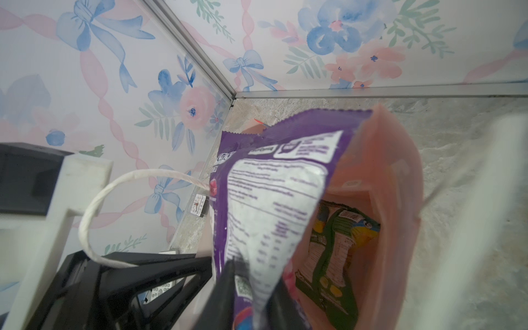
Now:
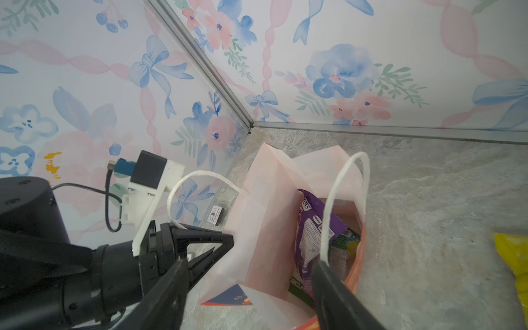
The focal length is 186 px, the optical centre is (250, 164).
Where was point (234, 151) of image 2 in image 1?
[217, 128]
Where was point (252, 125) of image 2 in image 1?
[234, 97]
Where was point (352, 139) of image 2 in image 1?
[354, 104]
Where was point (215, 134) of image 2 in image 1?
[191, 110]
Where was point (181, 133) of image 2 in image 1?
[147, 111]
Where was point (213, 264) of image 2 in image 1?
[186, 306]
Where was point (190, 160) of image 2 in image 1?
[163, 143]
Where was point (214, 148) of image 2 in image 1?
[192, 126]
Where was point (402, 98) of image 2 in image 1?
[420, 47]
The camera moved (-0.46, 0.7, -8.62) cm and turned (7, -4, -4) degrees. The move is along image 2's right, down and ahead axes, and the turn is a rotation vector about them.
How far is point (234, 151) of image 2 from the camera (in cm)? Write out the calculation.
In image 1: (217, 128)
Lens distortion: small
Without the rotation = (217, 128) rotated by (-7, 4, 4) degrees = (232, 150)
Shift in x = 232 − 234 = -2 px, too small to triangulate
Depth ≈ 79.5 cm
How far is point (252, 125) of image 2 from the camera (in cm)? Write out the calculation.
In image 1: (234, 97)
Lens distortion: small
Without the rotation = (234, 97) rotated by (-7, 4, 4) degrees = (251, 121)
Shift in y = 121 − 125 = -4 px, too small to triangulate
Depth ≈ 80.6 cm
